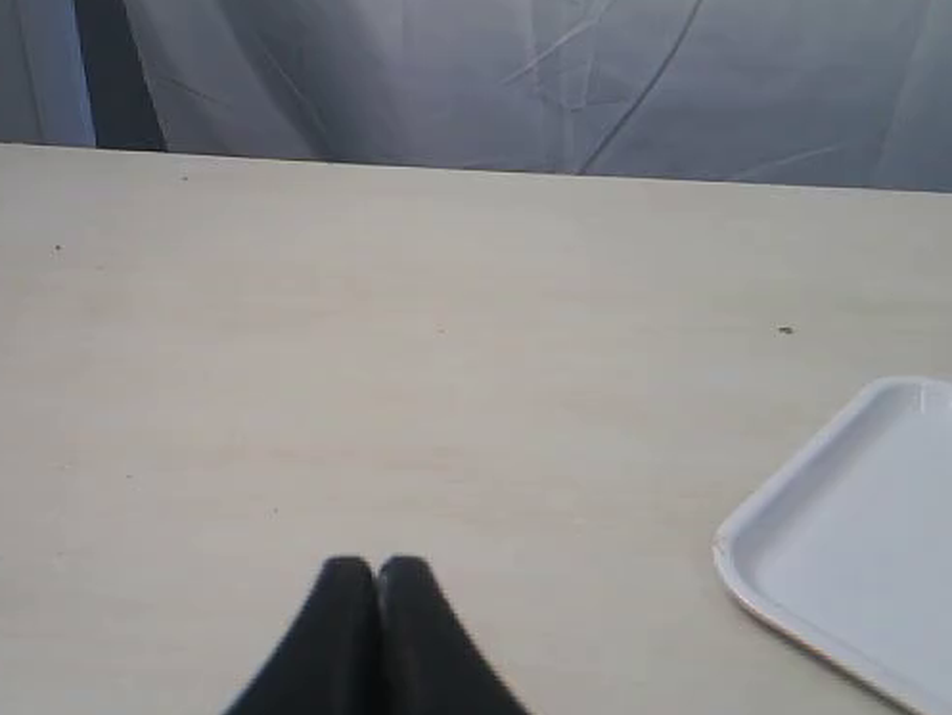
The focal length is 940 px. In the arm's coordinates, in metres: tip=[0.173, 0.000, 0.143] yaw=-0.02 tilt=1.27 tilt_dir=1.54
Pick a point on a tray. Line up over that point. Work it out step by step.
Tray: at (868, 530)
Where the gripper would land: below the image
Gap right in the image ≈ 0.199 m
Gap up in the image ≈ 0.180 m
Image right, in the arm's axes = (cos(yaw), sin(yaw)) = (cos(-0.02), sin(-0.02)) = (1.000, -0.020)
Image up, in the arm's axes = (-sin(yaw), cos(yaw)) = (0.020, 1.000)
Move = gap right · image right + gap up · image up = 0.199 · (1.000, -0.020) + 0.180 · (0.020, 1.000) = (0.203, 0.176) m
New position = tip + move = (0.173, 0.000) + (0.203, 0.176) = (0.376, 0.176) m
Length of the move = √(0.203² + 0.176²) = 0.269 m
Lined up to begin with (within 0.02 m)? 0.269 ≥ 0.02, so no
